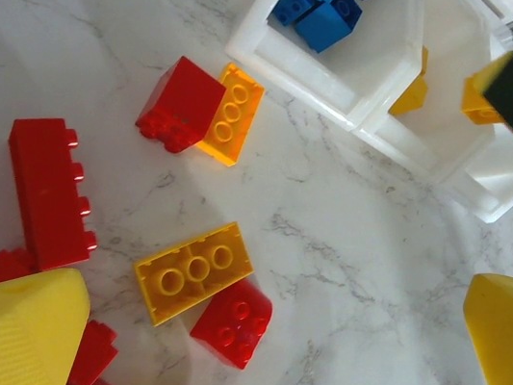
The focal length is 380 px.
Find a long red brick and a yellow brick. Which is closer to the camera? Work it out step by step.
Long red brick: pixel (50, 192), depth ≈ 15.6 cm
Yellow brick: pixel (194, 272), depth ≈ 20.3 cm
Comparison: 15.6 < 20.3
Answer: long red brick
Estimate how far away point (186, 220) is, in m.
0.226
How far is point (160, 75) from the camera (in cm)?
23.4
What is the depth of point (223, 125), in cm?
24.3
